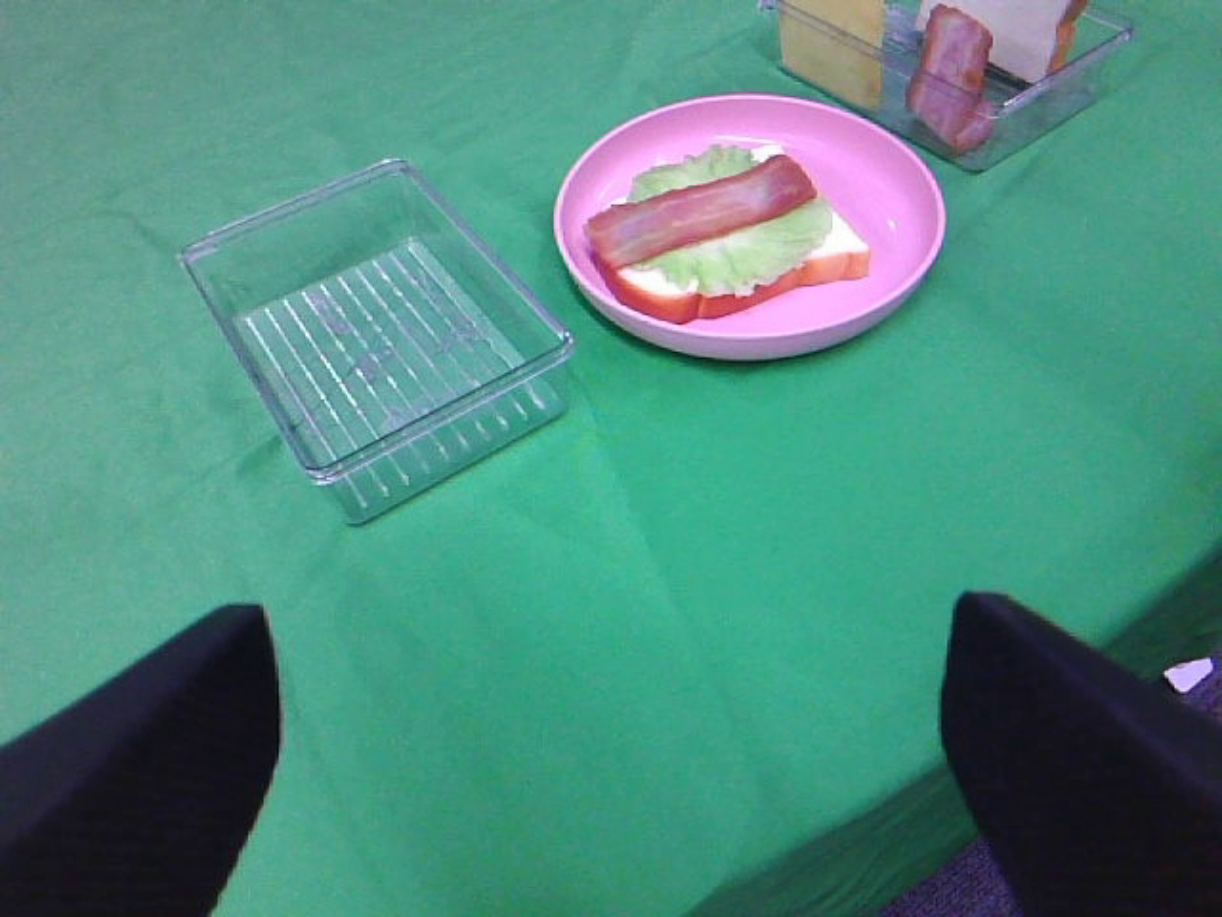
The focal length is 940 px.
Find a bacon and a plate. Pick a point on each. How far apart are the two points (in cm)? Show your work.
Bacon: pixel (625, 234), depth ≈ 51.4 cm
Plate: pixel (863, 170), depth ≈ 55.7 cm
Offset across the image ≈ 14.8 cm
Depth offset = 55.7 - 51.4 = 4.3 cm
Total distance = √(offset across the image² + depth offset²) = √(14.8² + 4.3²) = 15.4 cm
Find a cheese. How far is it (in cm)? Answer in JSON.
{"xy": [842, 65], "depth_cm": 61.1}
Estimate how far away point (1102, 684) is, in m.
0.093
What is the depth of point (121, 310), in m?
0.547
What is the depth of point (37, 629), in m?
0.414
